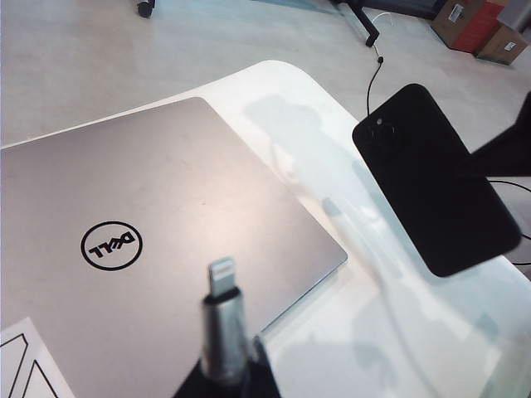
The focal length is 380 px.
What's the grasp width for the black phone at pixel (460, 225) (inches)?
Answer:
Probably around 3 in.
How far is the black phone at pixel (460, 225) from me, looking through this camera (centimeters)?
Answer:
I'd say 31 cm.
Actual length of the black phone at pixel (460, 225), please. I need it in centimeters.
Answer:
16 cm or so.
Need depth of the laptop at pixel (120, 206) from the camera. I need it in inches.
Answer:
It's about 11 in away.
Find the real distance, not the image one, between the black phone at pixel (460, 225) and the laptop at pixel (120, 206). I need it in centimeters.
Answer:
It comes to 27 cm.
